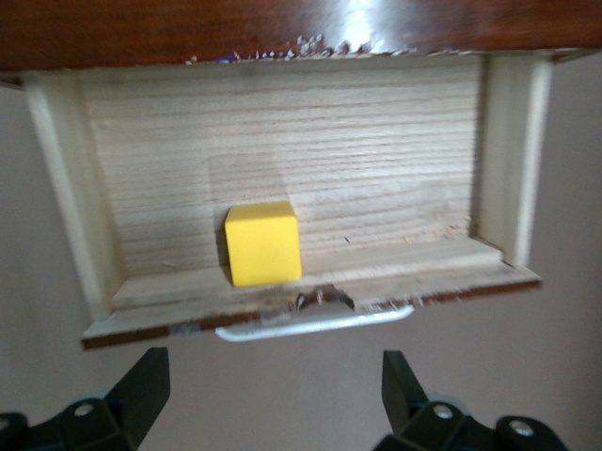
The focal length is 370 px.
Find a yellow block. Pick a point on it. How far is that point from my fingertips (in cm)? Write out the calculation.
Where the fingertips would meet: pixel (279, 359), depth ≈ 16.4 cm
Yellow block: pixel (261, 230), depth ≈ 25.1 cm
Ahead = object depth - fingertip depth = 25.1 - 16.4 = 8.7 cm
Right of the fingertips ≈ -1.8 cm
Down from the fingertips ≈ -5.7 cm
Straight-line distance = √(ahead² + right² + down²) = √(8.7² + (-1.8)² + (-5.7)²) = 10.6 cm
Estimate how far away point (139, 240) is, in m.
0.284
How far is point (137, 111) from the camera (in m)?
0.259
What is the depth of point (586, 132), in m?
0.405
